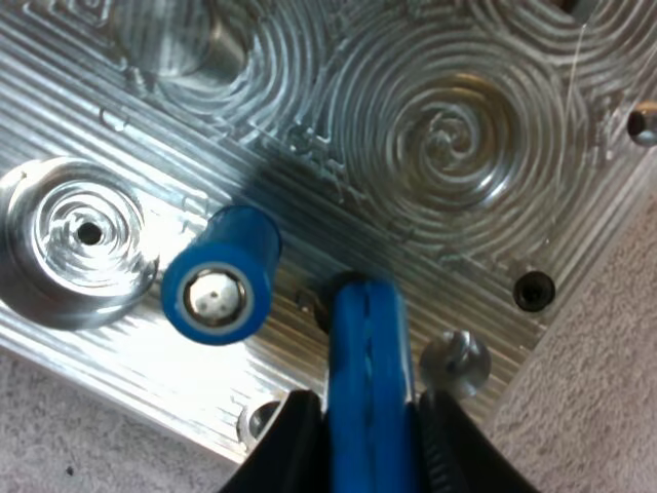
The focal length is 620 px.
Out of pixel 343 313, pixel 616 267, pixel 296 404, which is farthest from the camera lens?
pixel 616 267

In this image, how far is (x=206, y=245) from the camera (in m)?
0.105

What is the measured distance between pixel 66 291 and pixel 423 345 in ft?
0.292

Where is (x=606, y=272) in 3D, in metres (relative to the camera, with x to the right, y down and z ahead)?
(0.094, 0.006, 0.220)

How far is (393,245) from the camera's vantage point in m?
0.153

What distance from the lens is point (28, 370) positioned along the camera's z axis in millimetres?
212

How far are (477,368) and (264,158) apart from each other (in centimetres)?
7.6

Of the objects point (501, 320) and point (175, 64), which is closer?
point (175, 64)

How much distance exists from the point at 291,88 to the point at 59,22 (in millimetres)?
51

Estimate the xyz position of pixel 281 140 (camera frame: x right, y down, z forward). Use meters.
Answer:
(-0.013, -0.027, 0.145)

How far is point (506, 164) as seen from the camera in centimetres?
15.1

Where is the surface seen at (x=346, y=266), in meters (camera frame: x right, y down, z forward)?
(0.003, 0.003, 0.153)

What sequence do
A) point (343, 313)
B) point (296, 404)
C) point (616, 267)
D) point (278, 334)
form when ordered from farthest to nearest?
point (616, 267)
point (278, 334)
point (343, 313)
point (296, 404)

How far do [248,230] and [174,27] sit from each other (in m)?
0.039

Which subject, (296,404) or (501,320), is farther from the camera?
(501,320)

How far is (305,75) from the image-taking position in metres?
0.142

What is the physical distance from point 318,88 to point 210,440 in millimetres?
92

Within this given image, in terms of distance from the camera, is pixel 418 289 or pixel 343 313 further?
pixel 418 289

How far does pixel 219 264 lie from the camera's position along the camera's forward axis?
0.105m

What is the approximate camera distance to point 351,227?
0.151 metres

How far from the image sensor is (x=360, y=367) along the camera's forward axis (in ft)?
0.375

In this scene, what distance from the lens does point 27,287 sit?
0.494 feet

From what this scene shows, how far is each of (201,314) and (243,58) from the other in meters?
0.064
